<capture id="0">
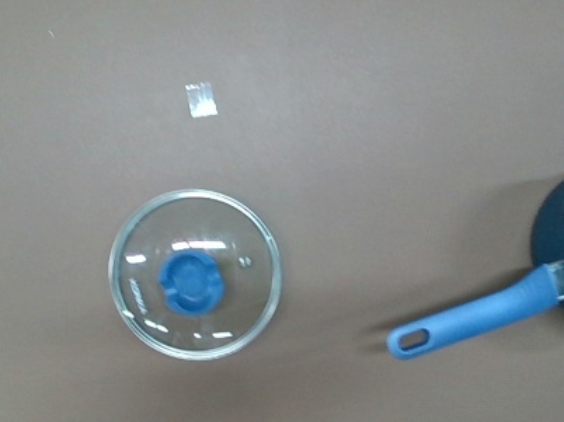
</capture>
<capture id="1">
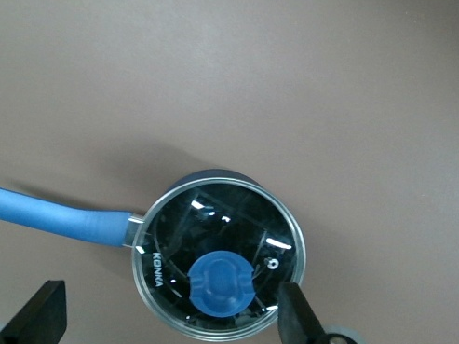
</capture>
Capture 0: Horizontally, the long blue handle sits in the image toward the right.
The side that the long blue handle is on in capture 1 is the left.
